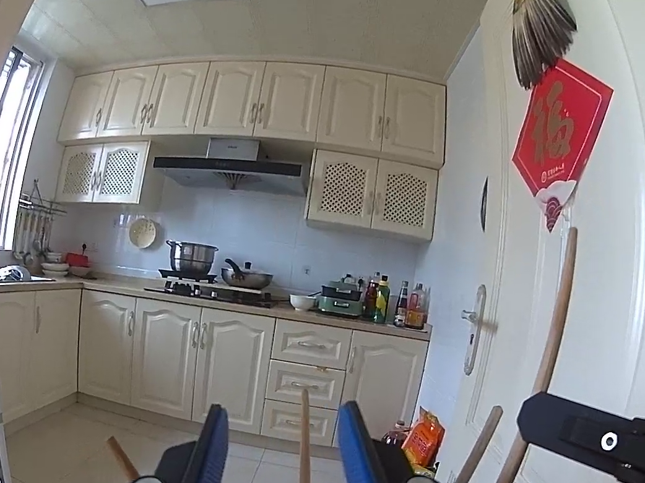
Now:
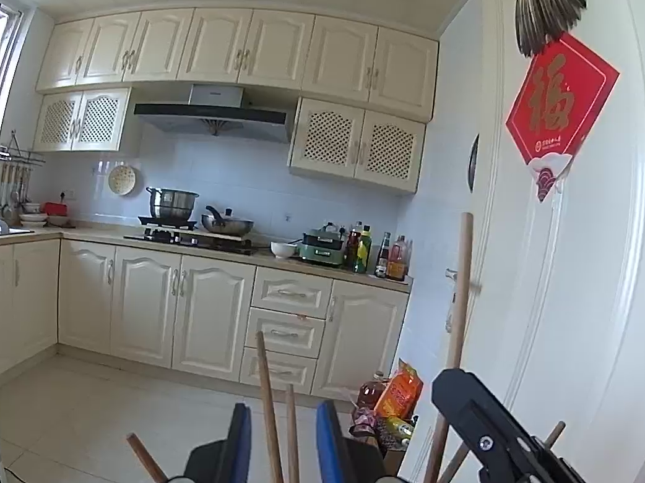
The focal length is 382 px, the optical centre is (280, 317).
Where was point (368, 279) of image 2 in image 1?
[387, 328]
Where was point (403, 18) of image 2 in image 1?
[410, 64]
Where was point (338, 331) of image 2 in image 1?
[358, 382]
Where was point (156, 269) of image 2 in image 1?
[176, 322]
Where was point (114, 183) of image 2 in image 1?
[135, 236]
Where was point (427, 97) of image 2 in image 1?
[438, 143]
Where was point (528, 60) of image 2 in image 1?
[529, 93]
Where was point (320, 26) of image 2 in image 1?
[331, 77]
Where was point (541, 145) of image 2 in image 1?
[546, 175]
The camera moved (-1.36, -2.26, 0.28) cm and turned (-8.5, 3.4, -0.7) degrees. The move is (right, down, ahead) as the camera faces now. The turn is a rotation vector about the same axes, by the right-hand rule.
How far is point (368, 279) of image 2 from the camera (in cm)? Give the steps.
In image 1: (387, 328)
Lens distortion: small
Without the rotation = (387, 328) rotated by (8.5, -3.4, 0.7) degrees = (364, 273)
Disparity in y = 273 − 279 = -6 px, too small to triangulate
Depth ≈ 192.5 cm
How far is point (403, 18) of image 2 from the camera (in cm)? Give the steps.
In image 1: (410, 64)
Lens distortion: too large to triangulate
Depth ≈ 157.3 cm
